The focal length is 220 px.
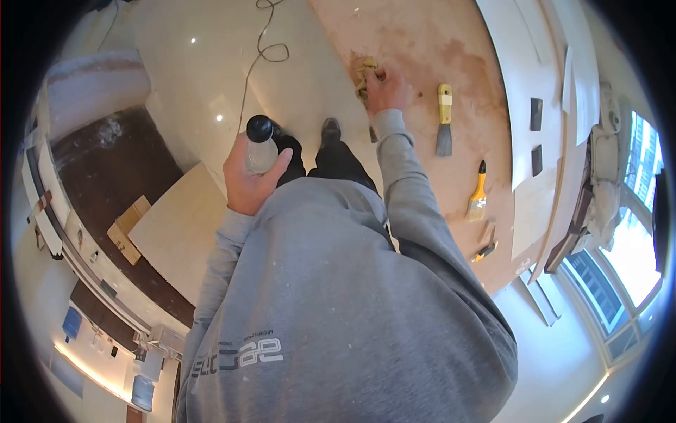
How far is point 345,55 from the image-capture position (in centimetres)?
35.8

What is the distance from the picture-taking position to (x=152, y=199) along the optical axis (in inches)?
39.47

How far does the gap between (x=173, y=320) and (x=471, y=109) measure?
54.57 inches

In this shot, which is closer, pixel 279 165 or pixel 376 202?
pixel 279 165

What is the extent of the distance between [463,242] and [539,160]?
18.52 inches

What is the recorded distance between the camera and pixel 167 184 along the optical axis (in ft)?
3.58

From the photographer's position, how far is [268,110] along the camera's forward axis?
3.509 feet

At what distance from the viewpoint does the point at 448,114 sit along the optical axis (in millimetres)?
433

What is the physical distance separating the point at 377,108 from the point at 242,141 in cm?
25.2

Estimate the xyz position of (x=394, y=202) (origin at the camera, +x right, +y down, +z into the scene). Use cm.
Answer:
(8.9, -3.4, 35.8)

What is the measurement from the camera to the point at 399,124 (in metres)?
0.38

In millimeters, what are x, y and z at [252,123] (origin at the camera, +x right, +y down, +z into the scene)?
(-101, -112, 213)

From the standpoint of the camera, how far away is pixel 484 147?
0.50 meters

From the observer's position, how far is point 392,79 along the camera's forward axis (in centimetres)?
33.8

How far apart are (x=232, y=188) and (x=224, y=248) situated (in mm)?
100

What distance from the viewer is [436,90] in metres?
0.41

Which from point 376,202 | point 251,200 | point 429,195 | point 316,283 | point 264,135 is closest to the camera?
point 264,135

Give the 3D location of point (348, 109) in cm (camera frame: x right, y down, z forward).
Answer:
(3.9, -64.9, 112.2)

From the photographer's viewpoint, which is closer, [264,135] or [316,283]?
[264,135]

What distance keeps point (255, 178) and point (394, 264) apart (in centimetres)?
22.9

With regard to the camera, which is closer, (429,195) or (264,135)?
(264,135)

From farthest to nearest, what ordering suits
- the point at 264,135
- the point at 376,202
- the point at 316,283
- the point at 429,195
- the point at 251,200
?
the point at 376,202 → the point at 429,195 → the point at 251,200 → the point at 316,283 → the point at 264,135

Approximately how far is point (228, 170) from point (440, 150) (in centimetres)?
49.3
